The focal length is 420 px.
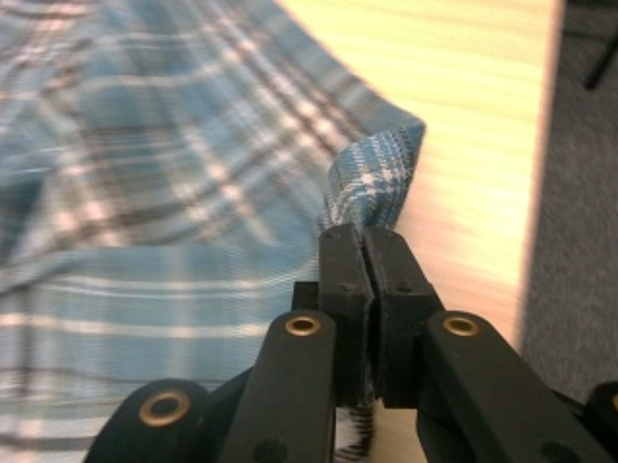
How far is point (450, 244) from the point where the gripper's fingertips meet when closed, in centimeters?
6.1

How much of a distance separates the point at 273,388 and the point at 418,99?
0.159 meters

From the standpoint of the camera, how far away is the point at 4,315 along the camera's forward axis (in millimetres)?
165

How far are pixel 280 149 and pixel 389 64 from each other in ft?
0.217

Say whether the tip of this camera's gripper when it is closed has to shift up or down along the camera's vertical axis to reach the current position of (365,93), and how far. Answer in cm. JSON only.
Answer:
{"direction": "up", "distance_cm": 6.8}

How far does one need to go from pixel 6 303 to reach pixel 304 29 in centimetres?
17.8

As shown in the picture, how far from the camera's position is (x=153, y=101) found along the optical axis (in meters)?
0.199

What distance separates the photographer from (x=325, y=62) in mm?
197

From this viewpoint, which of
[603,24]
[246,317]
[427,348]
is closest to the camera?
[427,348]

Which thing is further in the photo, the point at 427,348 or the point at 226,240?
the point at 226,240

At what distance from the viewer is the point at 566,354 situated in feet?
2.317

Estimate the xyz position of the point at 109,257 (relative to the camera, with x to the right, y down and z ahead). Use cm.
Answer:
(-7.7, 1.0, 16.5)

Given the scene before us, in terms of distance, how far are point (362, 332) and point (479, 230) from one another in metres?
0.096

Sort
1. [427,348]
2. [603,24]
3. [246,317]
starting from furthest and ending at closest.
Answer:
[603,24], [246,317], [427,348]

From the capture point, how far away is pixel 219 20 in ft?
0.716

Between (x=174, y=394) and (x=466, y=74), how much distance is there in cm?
18.3

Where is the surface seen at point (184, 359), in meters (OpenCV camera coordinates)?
(-0.045, 0.046, 0.153)

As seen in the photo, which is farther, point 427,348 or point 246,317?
point 246,317

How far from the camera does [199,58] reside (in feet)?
0.697

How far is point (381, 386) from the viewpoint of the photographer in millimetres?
81

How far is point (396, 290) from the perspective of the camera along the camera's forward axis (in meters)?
0.080

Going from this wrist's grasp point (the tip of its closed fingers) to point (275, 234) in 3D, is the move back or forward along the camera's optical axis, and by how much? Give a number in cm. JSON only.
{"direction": "forward", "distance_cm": 6.1}

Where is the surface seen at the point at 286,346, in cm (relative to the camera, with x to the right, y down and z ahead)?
(-0.4, 1.9, 6.9)

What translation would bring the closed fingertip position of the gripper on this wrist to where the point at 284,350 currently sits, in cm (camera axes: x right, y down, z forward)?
(-1.6, 1.3, -4.4)

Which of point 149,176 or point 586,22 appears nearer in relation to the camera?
point 149,176

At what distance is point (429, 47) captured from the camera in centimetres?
19.7
